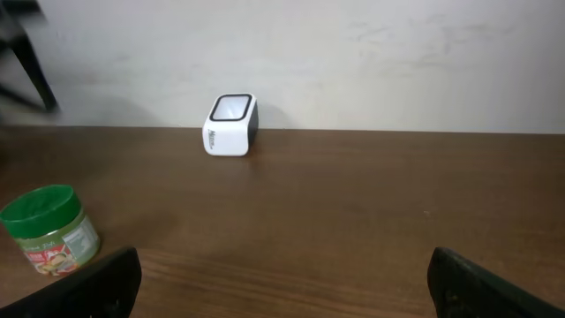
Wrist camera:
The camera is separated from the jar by 295 millimeters.
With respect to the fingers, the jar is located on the left.
